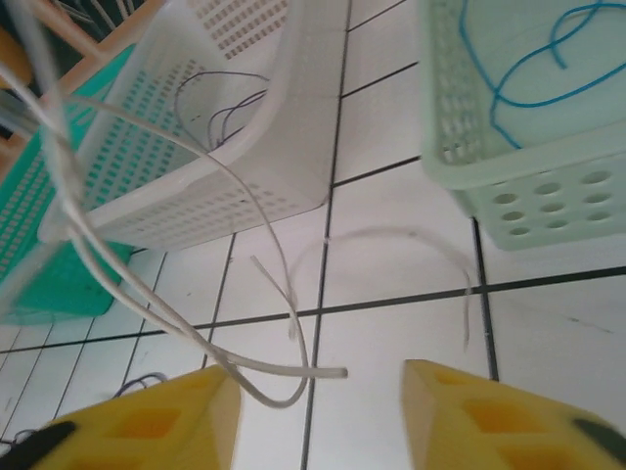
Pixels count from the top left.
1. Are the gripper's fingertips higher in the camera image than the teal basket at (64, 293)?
No.
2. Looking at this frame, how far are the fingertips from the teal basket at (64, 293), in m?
0.358 m.
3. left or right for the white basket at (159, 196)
It's left for the white basket at (159, 196).
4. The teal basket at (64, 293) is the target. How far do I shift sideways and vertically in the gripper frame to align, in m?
Go 0.238 m to the left and 0.135 m down.
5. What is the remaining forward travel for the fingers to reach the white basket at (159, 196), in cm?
14.0 cm in the pointing direction.
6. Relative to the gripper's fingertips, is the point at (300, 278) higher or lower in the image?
The point at (300, 278) is higher in the image.
